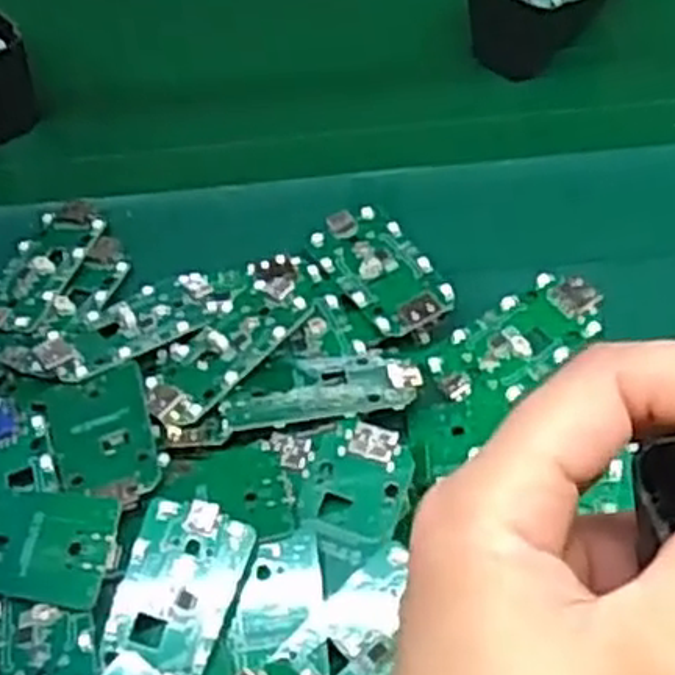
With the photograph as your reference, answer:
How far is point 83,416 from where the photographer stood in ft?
1.060

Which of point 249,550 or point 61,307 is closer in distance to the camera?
point 249,550

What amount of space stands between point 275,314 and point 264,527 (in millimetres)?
80

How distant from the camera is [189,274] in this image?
0.372m

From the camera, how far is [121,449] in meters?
0.310

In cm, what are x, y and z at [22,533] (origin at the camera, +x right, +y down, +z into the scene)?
(-9.1, 5.7, 29.0)

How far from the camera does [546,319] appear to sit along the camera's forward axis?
35.4 centimetres

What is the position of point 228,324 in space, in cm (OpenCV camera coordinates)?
(-3.7, -0.5, 34.5)

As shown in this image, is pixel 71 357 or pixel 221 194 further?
pixel 221 194

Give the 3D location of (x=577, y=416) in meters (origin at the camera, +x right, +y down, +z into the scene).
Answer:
(0.042, 0.014, 0.180)

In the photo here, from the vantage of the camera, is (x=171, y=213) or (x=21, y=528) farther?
(x=171, y=213)

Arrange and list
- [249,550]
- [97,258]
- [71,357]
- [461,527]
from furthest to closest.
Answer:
1. [97,258]
2. [71,357]
3. [249,550]
4. [461,527]

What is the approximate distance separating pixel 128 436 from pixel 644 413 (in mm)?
178

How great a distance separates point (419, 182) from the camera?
1.259 ft

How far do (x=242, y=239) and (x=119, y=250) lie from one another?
0.047m

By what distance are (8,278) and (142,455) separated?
0.111 m

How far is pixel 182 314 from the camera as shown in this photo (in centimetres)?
35.5

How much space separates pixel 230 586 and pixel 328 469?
0.045 metres

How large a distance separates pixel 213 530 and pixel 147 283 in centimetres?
11.9

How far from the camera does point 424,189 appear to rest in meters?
0.381

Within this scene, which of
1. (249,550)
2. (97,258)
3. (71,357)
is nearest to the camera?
(249,550)

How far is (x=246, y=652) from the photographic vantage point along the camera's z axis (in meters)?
0.273

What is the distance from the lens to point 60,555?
285mm
